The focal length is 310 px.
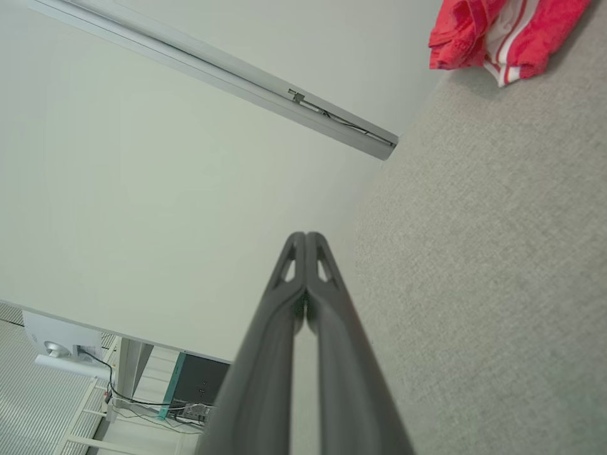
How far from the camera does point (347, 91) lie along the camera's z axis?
63.7 cm

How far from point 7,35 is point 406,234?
83.0 centimetres

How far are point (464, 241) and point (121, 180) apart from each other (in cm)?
80.9

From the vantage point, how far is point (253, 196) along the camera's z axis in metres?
0.798

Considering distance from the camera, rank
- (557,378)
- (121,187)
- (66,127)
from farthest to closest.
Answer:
(121,187)
(66,127)
(557,378)

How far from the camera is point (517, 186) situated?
7.35 inches

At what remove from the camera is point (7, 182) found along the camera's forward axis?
78.4 centimetres

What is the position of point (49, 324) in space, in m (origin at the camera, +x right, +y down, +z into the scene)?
(-0.945, 0.361, 1.141)

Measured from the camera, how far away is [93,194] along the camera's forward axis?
0.801 metres

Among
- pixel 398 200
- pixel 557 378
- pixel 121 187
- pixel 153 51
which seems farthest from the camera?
pixel 121 187

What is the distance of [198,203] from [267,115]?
302 millimetres

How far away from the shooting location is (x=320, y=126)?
0.685m

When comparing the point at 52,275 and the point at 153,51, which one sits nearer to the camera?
the point at 153,51

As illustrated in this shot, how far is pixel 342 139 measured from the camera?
2.303 feet

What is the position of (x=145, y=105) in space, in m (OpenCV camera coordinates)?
(-0.339, -0.263, 0.661)

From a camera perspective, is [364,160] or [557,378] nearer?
[557,378]

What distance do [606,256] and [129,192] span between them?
88.8cm

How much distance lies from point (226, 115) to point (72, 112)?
340 millimetres

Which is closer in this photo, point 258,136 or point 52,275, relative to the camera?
point 258,136

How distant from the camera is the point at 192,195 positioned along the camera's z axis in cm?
79.9

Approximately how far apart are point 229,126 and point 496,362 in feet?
2.168

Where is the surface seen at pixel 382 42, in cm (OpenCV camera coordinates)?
(15.1, -35.6, 58.0)

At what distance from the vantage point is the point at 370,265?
33.0 cm
